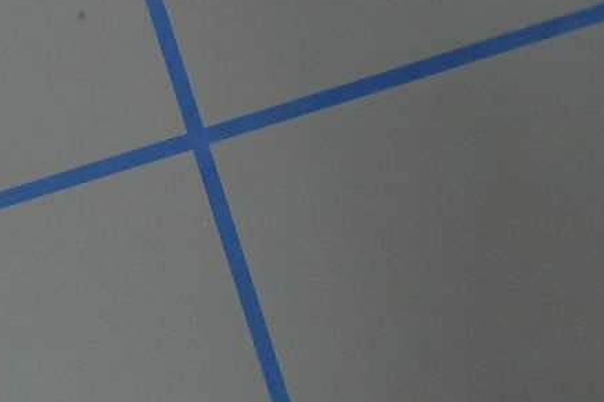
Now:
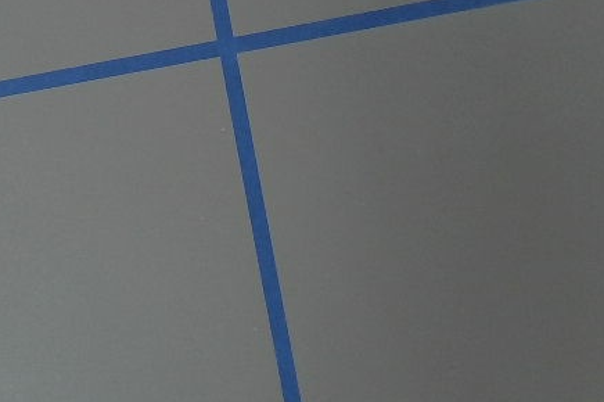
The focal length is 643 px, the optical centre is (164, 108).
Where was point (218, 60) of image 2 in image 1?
[191, 153]
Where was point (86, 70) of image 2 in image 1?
[57, 179]
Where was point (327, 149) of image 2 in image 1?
[315, 232]
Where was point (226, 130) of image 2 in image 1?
[208, 225]
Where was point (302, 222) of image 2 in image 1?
[299, 312]
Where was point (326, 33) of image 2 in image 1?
[298, 113]
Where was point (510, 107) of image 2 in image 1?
[497, 167]
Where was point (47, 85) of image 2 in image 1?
[19, 199]
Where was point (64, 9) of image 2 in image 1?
[27, 119]
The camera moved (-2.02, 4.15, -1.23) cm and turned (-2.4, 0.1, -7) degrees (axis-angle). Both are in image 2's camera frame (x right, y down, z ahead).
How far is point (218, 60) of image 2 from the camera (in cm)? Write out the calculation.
Match in image 1: (191, 153)
Lens distortion: small
Without the rotation = (191, 153) rotated by (2.4, -0.1, 7) degrees = (186, 129)
Parallax in y = 129 - 60 = 69 px
Pixels from centre = 129 - 108 = 21 px
Depth = (focal length · move down - pixels from centre · move ahead) / parallax = (643 · 4.15 - 21 · (-1.23)) / 69 = (2668.45 - (-25.83)) / 69 = 2694.28 / 69 = 39.0 cm
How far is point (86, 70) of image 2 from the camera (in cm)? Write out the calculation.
Match in image 1: (57, 179)
Lens distortion: small
Without the rotation = (57, 179) rotated by (2.4, -0.1, 7) degrees = (50, 138)
Parallax in y = 138 - 70 = 68 px
Pixels from centre = 138 - 108 = 30 px
Depth = (focal length · move down - pixels from centre · move ahead) / parallax = (643 · 4.15 - 30 · (-1.23)) / 68 = (2668.45 - (-36.9)) / 68 = 2705.35 / 68 = 39.8 cm
